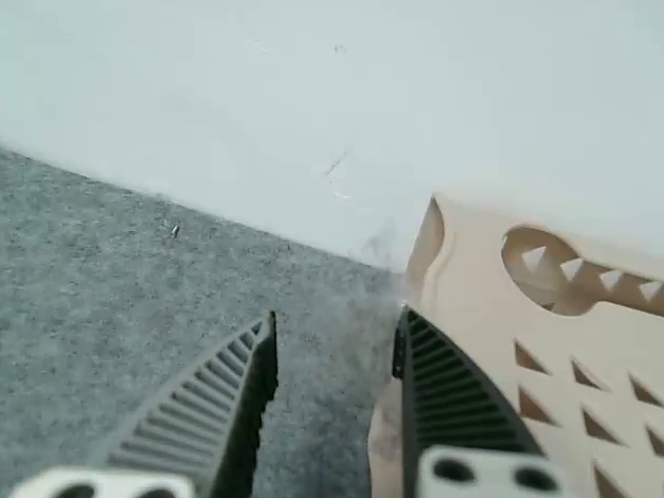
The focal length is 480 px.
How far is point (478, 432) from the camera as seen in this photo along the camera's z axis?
3.33 inches

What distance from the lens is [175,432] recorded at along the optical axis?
85mm

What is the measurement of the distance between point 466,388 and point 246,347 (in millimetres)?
48

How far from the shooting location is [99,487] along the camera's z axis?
0.231ft

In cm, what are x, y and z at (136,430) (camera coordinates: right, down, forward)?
(-3.5, 3.2, 8.5)

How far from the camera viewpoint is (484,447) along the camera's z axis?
8.2cm

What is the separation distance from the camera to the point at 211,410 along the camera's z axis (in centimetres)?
9.0

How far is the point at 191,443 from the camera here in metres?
0.08

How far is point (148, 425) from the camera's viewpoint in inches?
3.39

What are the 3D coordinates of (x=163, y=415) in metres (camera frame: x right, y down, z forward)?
(-0.031, 0.031, 0.088)

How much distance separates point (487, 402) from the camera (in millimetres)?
92

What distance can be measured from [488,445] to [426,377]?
0.02 meters

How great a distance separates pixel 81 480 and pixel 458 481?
0.187 feet

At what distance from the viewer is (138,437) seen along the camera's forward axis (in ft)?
0.28

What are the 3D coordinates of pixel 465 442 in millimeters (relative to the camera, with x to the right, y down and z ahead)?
(23, 33, 83)
